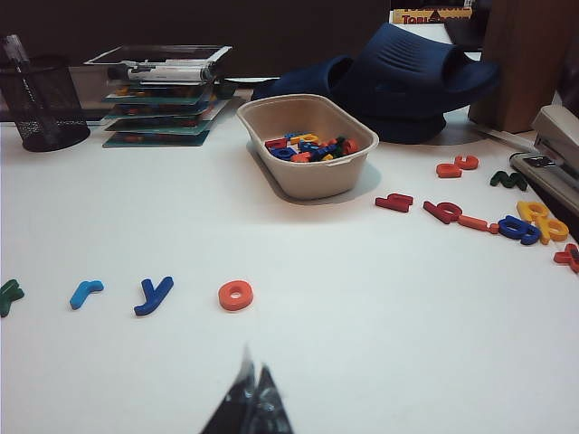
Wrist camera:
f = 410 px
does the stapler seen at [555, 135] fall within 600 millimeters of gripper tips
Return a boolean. true
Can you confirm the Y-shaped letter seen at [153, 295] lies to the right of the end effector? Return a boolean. false
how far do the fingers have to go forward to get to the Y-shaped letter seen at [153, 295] 15.9 centimeters
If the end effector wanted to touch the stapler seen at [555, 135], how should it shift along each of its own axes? right by 24.3 centimeters, down by 5.4 centimeters and forward by 30.6 centimeters
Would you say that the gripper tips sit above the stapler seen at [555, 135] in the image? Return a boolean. false
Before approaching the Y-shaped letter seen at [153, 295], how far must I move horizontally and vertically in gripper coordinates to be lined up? left by 9.6 centimeters and down by 12.2 centimeters
